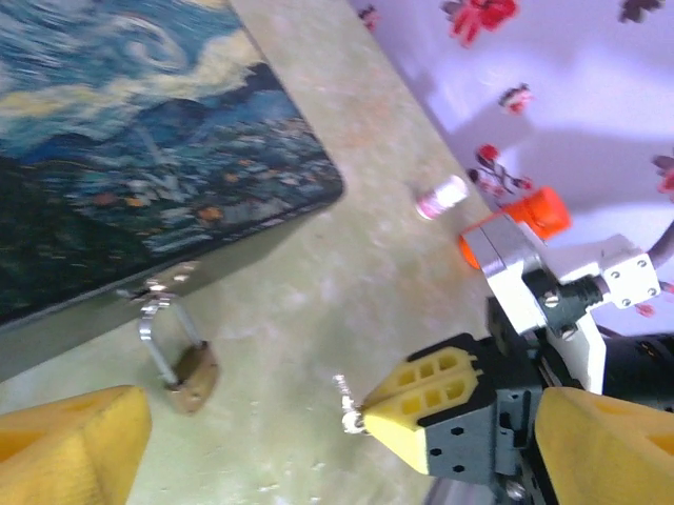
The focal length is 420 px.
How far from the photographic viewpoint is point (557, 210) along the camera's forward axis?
0.423m

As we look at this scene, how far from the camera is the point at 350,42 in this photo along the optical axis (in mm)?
546

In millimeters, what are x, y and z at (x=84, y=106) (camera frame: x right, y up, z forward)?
(-97, 56, 158)

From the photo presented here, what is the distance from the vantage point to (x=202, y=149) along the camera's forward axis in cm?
18.6

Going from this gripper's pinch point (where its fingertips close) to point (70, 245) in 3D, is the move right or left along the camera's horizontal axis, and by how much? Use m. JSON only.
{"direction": "left", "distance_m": 0.088}

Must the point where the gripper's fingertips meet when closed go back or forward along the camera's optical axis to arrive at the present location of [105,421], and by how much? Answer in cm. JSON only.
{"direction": "back", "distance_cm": 1.7}

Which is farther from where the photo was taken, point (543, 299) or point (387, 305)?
point (387, 305)

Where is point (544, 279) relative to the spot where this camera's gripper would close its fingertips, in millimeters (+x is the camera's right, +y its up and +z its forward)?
(79, 19, 63)

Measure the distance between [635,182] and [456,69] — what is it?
0.297 m

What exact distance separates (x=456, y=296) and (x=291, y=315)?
216 mm

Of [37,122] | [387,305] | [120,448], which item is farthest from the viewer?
[387,305]

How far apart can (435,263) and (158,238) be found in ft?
1.082

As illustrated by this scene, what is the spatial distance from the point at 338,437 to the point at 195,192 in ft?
0.598

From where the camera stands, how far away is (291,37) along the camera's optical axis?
0.456 m

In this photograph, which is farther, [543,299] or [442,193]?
[442,193]

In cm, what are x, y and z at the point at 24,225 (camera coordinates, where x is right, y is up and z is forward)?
(-9.7, 0.8, 12.7)

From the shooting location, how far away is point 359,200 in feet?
1.309

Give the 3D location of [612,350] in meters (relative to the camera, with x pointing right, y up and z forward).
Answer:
(0.134, -0.048, 0.200)

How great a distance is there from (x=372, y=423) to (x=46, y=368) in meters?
0.157

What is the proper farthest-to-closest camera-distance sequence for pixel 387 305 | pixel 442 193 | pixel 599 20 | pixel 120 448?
1. pixel 599 20
2. pixel 442 193
3. pixel 387 305
4. pixel 120 448

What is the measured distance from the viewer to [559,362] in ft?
0.644

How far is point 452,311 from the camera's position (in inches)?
16.35

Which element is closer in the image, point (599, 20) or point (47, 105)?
point (47, 105)

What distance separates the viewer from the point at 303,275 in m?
0.310

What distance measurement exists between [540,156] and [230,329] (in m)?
0.544

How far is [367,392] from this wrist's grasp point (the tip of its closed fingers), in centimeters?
21.6

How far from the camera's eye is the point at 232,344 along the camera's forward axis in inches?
9.75
